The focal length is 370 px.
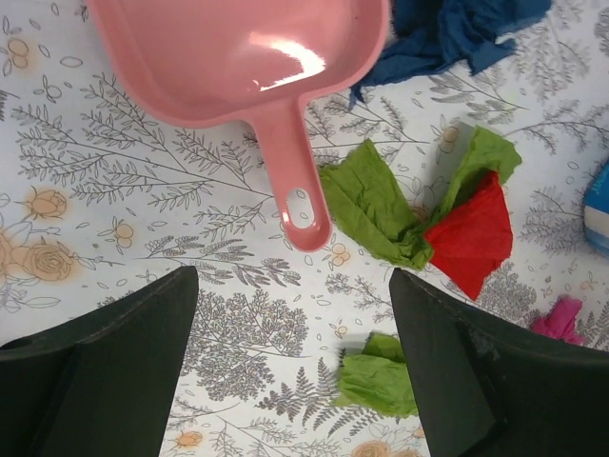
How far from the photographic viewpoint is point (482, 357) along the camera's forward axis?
76 millimetres

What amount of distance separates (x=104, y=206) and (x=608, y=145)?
35.2cm

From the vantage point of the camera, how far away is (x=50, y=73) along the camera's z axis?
0.641 ft

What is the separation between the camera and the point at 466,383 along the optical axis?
83 mm

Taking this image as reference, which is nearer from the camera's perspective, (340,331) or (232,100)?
(232,100)

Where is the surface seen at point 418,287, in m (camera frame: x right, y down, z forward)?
(0.039, 0.018, 0.119)

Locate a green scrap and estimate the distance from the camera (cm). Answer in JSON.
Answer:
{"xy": [381, 380], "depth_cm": 30.5}

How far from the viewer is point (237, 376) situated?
0.970 feet

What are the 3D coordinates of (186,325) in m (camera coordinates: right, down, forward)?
(-0.041, 0.034, 0.138)

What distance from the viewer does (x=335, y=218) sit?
25.1 cm

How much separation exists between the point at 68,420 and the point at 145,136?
17.9cm

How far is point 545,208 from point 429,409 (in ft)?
0.800

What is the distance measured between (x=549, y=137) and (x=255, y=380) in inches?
11.20

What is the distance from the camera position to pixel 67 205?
0.223 m

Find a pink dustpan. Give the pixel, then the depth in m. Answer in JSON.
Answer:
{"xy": [238, 57], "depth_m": 0.205}

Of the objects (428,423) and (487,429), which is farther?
(428,423)

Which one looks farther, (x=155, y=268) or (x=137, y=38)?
(x=155, y=268)

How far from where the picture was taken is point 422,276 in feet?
0.947

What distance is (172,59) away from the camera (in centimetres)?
20.0
